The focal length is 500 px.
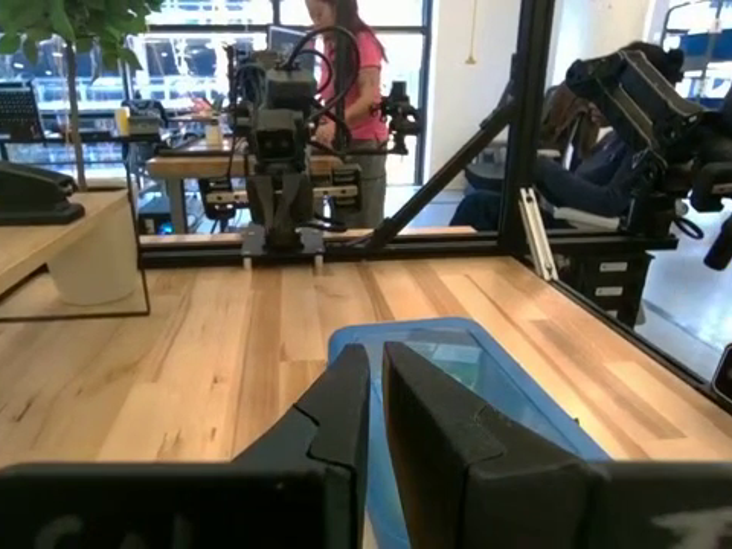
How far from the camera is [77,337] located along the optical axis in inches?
20.13

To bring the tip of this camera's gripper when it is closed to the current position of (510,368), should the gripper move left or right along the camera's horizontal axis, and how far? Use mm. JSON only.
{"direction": "right", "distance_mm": 105}

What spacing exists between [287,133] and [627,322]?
66.3 cm

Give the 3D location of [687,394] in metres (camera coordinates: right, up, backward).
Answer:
(0.277, -0.104, -0.447)

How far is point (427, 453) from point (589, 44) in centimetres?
452.2

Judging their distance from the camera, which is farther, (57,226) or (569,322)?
(569,322)

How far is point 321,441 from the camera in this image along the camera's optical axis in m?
0.06

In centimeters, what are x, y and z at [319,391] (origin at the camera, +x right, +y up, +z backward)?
(-0.8, -1.9, -7.9)

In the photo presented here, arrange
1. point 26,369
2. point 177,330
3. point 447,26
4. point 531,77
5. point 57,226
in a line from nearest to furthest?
point 57,226, point 26,369, point 177,330, point 531,77, point 447,26

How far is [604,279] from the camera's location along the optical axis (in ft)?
2.76

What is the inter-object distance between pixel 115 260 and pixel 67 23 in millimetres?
275

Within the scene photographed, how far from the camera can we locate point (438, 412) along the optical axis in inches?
2.85

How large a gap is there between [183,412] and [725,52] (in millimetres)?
5012

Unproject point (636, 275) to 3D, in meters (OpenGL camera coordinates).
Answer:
(0.444, -0.002, -0.848)

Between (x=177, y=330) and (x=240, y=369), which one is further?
(x=177, y=330)

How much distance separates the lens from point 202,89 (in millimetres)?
3464

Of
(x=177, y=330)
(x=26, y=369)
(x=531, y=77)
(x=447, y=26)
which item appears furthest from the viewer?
(x=447, y=26)

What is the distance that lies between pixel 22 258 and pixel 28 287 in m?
0.41

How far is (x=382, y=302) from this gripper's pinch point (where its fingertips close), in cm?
51.0

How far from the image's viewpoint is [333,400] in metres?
0.08

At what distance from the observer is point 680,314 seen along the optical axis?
106.97 inches

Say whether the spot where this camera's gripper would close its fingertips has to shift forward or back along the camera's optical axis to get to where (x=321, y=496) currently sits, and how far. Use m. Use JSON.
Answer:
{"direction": "back", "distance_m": 0.075}

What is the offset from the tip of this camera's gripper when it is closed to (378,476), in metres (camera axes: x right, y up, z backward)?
(0.007, -0.116, -0.223)

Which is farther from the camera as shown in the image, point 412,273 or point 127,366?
point 412,273

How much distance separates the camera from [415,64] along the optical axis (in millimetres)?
4075

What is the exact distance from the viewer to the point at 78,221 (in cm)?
39.6

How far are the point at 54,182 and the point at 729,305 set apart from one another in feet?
10.87
